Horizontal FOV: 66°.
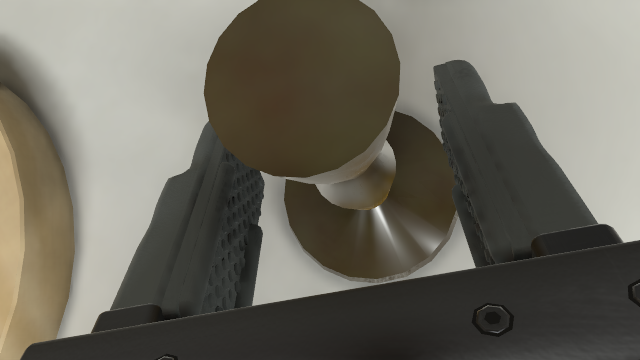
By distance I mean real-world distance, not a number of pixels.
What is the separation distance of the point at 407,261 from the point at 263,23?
0.139 m

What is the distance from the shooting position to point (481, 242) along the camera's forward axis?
0.369ft

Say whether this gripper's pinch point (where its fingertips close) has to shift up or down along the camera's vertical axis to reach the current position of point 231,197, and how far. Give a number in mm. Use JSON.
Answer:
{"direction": "down", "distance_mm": 20}

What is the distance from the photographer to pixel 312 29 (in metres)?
0.091

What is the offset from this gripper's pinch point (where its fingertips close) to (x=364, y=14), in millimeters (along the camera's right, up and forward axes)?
(1, 14, -63)

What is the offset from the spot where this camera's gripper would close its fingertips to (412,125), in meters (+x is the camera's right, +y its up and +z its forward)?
(0.034, 0.008, 0.064)

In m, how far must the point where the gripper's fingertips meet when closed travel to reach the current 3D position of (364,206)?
0.028

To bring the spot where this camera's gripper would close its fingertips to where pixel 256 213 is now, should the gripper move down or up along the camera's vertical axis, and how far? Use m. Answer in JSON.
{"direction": "down", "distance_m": 0.026}

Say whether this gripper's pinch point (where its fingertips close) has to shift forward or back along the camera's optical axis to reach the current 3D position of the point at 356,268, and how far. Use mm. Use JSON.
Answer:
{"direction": "forward", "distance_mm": 58}

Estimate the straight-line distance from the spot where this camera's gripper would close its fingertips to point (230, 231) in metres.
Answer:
0.050

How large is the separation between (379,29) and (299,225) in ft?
0.458

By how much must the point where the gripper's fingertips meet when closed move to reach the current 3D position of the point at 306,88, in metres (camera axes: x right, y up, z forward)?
(-0.009, 0.001, -0.064)

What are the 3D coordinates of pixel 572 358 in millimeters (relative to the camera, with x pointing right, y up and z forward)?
(27, -19, 53)

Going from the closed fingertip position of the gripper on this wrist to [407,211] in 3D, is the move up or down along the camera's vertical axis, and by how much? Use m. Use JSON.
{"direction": "down", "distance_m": 0.029}

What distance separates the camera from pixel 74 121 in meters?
0.262

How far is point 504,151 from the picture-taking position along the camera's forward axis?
0.099 meters

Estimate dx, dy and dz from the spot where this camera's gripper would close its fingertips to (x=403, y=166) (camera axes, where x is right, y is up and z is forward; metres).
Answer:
(0.028, -0.010, 0.053)

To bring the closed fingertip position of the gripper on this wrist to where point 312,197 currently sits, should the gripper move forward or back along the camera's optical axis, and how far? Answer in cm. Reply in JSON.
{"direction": "forward", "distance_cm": 6.1}

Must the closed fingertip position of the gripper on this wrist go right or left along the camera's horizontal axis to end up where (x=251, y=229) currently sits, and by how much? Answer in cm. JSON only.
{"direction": "left", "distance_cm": 2.6}
